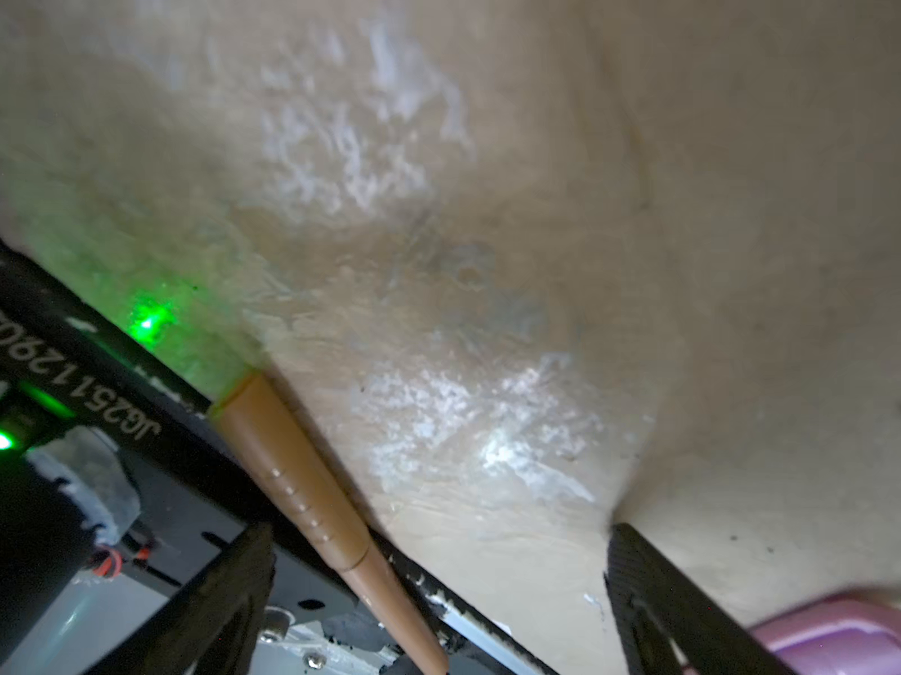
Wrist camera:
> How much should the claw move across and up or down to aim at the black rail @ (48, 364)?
3.5 inches left, then 1.7 inches up.
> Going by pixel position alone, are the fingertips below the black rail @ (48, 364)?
Yes.
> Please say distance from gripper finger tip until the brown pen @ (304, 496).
1.4 inches.
